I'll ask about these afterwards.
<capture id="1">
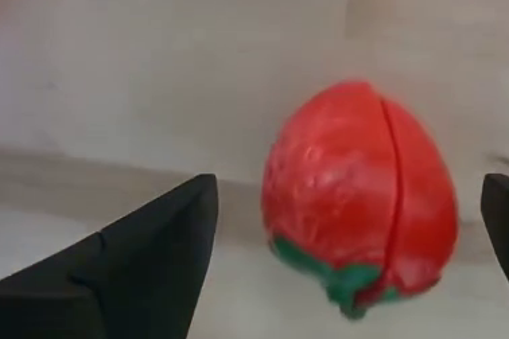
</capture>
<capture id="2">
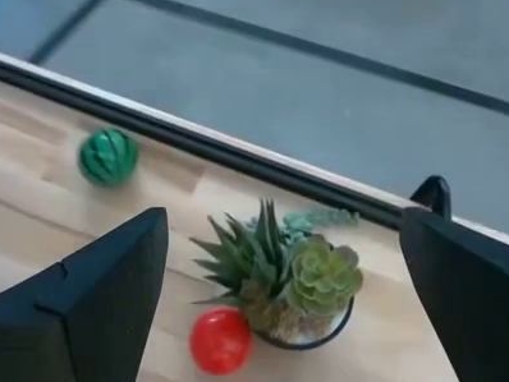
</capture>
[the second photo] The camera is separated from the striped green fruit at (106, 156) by 16.6 in.
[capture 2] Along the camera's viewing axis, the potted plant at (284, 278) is 13.0 in out.
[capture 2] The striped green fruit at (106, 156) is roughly 2.3 in across.
